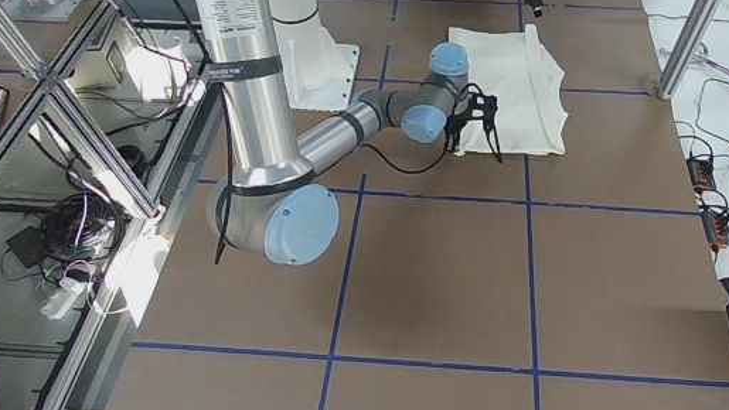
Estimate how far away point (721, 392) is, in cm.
97.8
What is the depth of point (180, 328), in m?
1.050
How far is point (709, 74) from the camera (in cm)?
164.4
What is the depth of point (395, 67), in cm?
151.0
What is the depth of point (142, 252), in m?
2.000
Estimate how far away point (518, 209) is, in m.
1.224
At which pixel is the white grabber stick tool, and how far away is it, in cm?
(701, 53), 166.6 cm
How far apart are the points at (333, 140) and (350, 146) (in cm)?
4.5
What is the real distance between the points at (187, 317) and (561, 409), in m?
0.757
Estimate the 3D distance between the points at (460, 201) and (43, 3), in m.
1.547
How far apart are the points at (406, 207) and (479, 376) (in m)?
0.424
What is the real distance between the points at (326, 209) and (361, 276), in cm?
41.1
